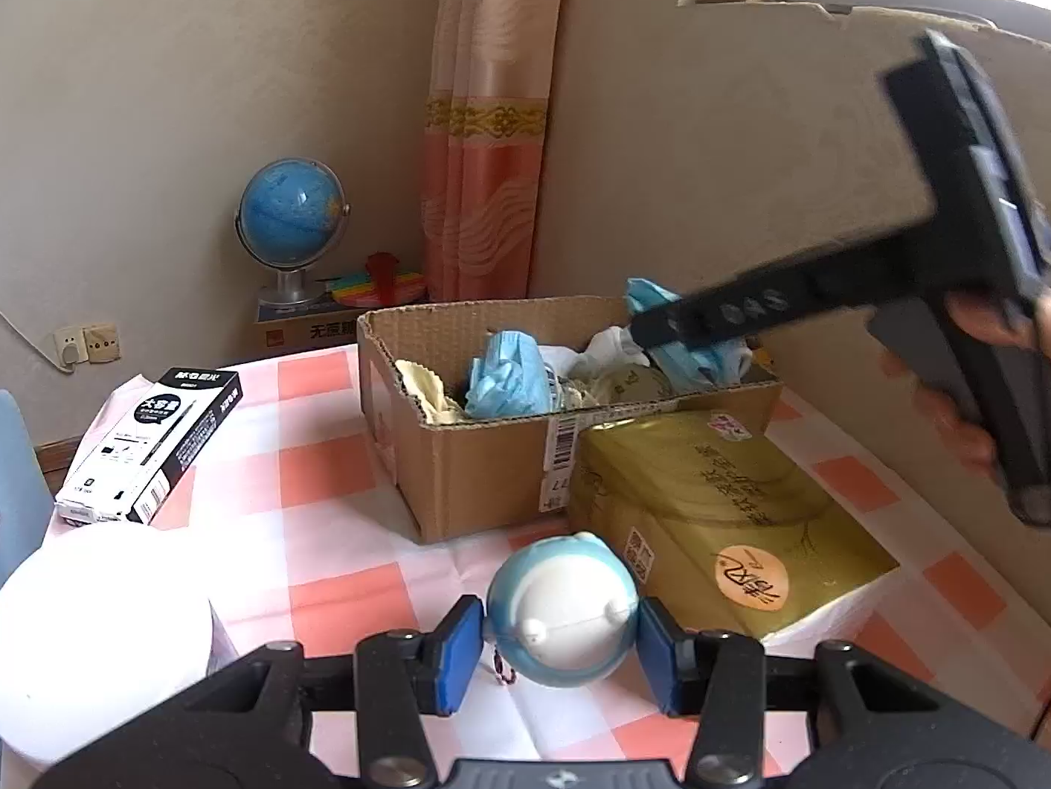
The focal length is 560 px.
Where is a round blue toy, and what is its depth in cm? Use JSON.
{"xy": [561, 603], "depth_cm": 12.6}
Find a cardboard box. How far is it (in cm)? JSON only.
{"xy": [462, 478], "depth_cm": 24.3}
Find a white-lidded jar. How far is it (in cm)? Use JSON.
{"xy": [106, 623], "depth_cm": 12.6}
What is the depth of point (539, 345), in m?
0.375
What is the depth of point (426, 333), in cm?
33.5
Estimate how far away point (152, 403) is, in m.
0.298
